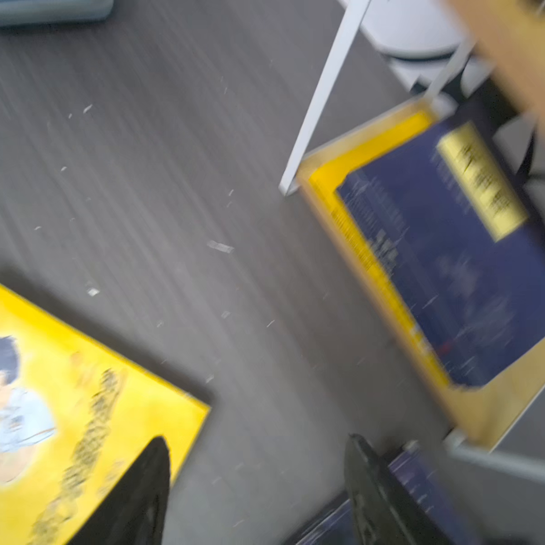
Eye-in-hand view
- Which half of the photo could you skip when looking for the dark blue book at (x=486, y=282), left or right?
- Left.
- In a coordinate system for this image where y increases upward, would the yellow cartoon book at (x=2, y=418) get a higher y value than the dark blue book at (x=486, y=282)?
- No.
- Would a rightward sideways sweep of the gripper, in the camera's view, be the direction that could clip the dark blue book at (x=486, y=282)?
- Yes.
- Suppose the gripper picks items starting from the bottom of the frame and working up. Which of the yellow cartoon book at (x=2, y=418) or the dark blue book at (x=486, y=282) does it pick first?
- The yellow cartoon book.
